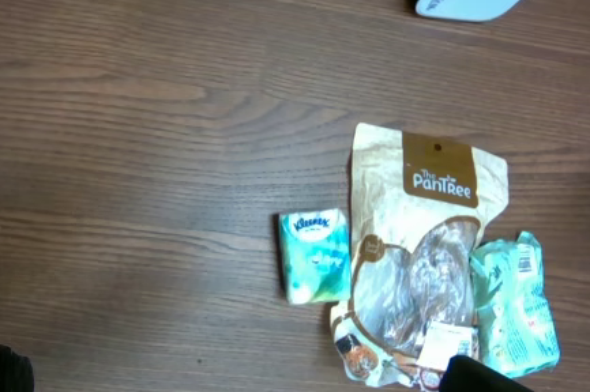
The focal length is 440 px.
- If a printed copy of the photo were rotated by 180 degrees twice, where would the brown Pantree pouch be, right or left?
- right
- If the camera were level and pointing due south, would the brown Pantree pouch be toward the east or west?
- west
